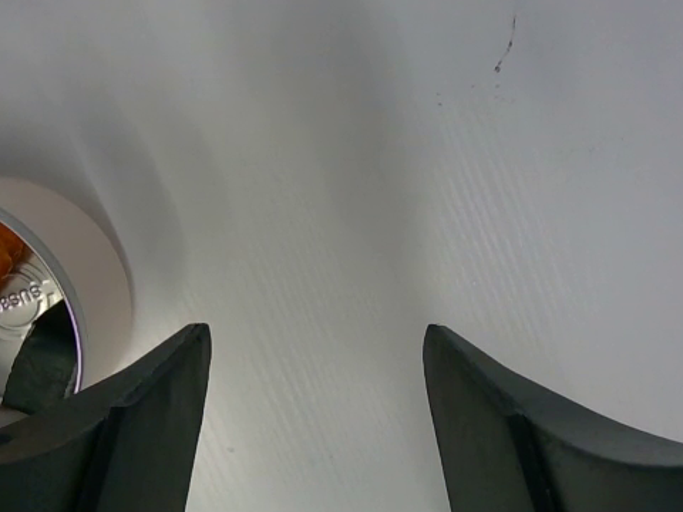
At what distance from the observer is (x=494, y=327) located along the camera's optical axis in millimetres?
263

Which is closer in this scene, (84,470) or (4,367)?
(84,470)

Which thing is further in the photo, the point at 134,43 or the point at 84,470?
the point at 134,43

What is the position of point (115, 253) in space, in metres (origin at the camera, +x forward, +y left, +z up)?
(0.247, 0.101, 0.001)

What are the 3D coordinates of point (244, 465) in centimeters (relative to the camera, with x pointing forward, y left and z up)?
(27.2, 4.8, -10.4)

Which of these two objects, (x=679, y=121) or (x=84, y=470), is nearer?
(x=84, y=470)

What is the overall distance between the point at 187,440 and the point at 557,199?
0.196 metres

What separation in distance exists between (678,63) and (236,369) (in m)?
0.238

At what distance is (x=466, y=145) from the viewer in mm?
247

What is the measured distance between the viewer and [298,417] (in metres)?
0.268

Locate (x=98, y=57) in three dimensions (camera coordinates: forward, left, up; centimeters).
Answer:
(23.3, 10.3, 8.4)

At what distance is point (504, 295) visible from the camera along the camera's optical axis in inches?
10.25

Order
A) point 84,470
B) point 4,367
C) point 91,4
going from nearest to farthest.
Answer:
point 84,470, point 91,4, point 4,367

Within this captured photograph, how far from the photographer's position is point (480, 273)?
10.16 inches

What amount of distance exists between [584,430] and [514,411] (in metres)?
0.011

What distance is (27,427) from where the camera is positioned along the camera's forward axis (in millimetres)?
80

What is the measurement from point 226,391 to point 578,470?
8.68 inches

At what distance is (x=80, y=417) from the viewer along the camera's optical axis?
0.083m

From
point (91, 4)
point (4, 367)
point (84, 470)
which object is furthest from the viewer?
point (4, 367)

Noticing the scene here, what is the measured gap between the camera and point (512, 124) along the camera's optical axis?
0.246 m

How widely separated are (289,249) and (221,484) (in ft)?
0.407

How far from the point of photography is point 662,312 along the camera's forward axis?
265 mm

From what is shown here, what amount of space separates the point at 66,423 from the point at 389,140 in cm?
19.1
